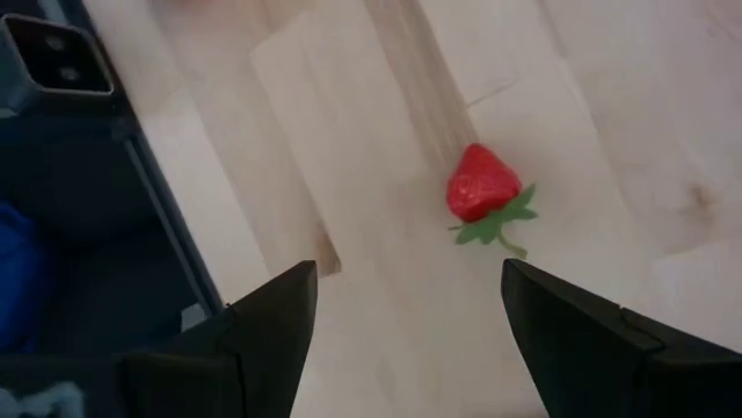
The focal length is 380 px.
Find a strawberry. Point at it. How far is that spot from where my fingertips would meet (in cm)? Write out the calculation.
Where the fingertips would meet: pixel (409, 274), depth: about 10.9 cm
Strawberry: pixel (488, 199), depth: about 15.5 cm
Ahead = object depth - fingertip depth = 15.5 - 10.9 = 4.6 cm
Right of the fingertips: about 3.7 cm
Down from the fingertips: about -2.3 cm
Total distance = sqrt(ahead^2 + right^2 + down^2) = sqrt(4.6^2 + 3.7^2 + (-2.3)^2) = 6.3 cm
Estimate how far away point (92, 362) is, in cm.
3.4
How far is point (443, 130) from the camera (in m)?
0.181
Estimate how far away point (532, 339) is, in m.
0.088
